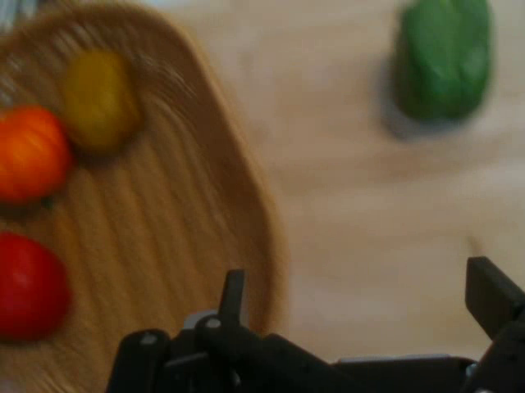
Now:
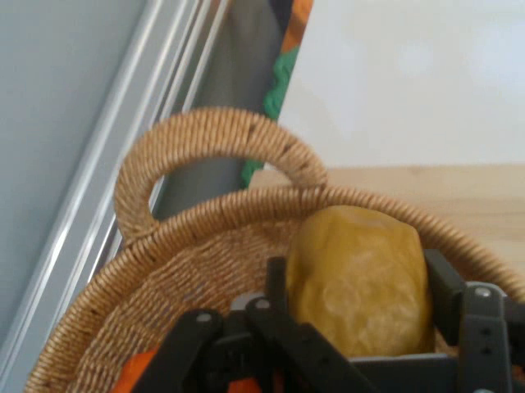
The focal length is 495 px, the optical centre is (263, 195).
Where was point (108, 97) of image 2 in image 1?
out of view
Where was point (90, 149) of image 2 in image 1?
out of view
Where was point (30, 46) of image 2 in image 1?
out of view
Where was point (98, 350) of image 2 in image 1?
out of view
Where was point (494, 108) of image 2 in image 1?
out of view
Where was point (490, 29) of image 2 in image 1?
out of view
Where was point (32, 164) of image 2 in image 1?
out of view
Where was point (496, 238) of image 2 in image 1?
[207, 45]
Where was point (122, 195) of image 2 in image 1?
out of view
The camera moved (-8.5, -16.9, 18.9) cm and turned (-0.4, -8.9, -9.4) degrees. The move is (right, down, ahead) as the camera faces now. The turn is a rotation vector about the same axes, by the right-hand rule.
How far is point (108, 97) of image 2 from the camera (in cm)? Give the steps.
Match in image 1: out of view, so can't triangulate
Depth ≈ 50.5 cm
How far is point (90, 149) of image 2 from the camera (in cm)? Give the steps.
Match in image 1: out of view, so can't triangulate
Depth ≈ 48.0 cm
